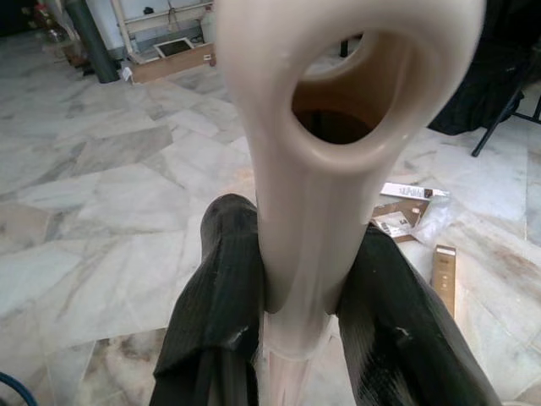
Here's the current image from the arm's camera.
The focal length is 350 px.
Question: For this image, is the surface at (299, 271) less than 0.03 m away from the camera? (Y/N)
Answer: N

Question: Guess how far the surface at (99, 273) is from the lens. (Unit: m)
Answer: 1.019 m

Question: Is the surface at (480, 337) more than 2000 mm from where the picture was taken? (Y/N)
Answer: N

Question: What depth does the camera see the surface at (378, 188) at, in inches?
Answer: 2.4 in

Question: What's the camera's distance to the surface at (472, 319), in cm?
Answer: 81.5 cm

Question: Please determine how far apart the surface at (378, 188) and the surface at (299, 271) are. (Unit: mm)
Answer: 23 mm

